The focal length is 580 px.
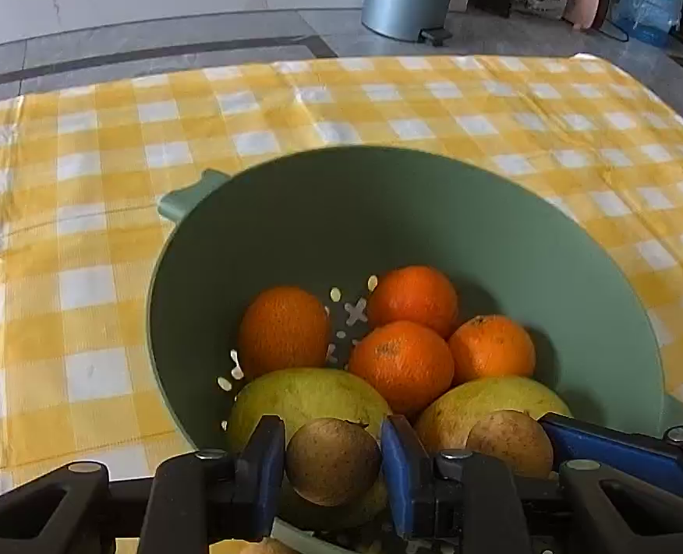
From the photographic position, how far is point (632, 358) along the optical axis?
0.713 ft

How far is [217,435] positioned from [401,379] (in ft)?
0.253

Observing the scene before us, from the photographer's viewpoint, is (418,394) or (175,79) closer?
(418,394)

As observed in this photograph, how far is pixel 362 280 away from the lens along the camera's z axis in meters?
0.305

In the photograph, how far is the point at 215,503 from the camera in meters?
0.097

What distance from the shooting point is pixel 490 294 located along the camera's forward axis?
293mm

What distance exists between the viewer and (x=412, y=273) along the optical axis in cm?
27.1

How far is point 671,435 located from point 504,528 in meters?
0.096

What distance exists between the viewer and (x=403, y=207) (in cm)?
28.8

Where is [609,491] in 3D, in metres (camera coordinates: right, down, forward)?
(0.045, 0.036, 0.086)

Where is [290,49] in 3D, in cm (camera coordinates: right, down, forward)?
(-13.2, -59.2, 143.1)

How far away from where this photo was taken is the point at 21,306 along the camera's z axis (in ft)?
0.896

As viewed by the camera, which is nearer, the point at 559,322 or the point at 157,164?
the point at 559,322

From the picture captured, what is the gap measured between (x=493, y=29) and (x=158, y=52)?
3.601 ft

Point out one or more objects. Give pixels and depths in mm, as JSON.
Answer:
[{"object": "small brown round fruit", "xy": [334, 458], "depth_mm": 135}, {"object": "green strainer bowl", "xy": [415, 162], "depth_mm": 276}]

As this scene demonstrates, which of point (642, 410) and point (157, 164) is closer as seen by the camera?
point (642, 410)

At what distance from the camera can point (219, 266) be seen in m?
0.234

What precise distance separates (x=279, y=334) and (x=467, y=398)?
79 millimetres
